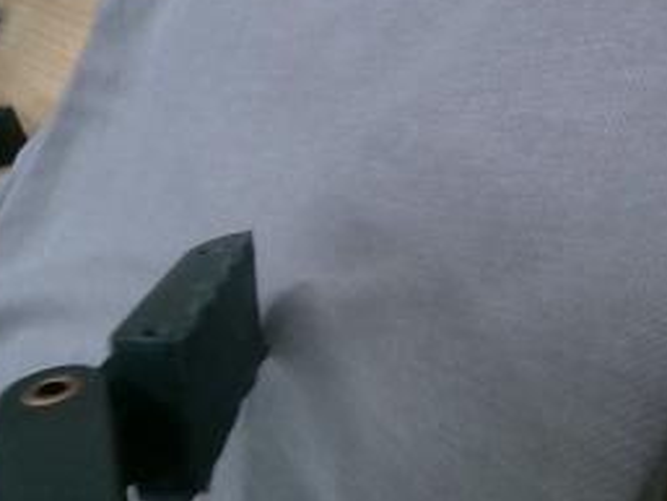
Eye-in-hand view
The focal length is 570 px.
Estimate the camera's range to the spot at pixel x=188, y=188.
15.5 centimeters
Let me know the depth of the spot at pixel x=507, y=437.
7.3 centimeters
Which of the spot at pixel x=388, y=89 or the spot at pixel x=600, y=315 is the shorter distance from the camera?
the spot at pixel x=600, y=315
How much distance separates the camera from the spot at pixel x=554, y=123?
7.7 centimeters
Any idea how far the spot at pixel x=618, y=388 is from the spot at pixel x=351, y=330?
4.1 centimeters
